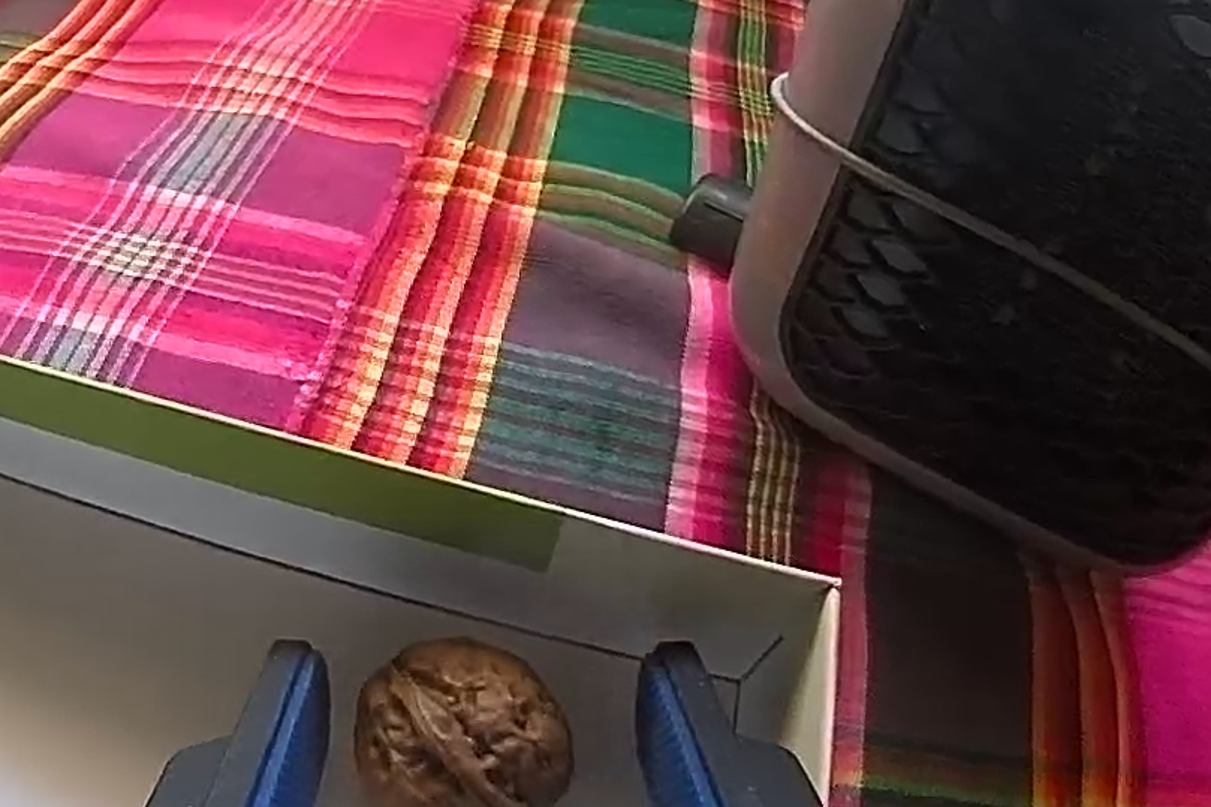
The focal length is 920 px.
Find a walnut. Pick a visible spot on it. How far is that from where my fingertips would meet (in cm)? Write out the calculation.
Where the fingertips would meet: pixel (480, 690), depth: about 12.9 cm
Walnut: pixel (460, 738), depth: about 10.7 cm
Ahead = object depth - fingertip depth = 10.7 - 12.9 = -2.2 cm
Right of the fingertips: about -0.3 cm
Down from the fingertips: about 0.0 cm
Distance = sqrt(ahead^2 + right^2 + down^2) = sqrt((-2.2)^2 + (-0.3)^2 + 0.0^2) = 2.2 cm
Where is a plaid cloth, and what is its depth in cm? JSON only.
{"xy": [368, 190], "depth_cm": 20.1}
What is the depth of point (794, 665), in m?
0.114
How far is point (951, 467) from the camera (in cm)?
14.6
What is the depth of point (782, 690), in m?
0.116
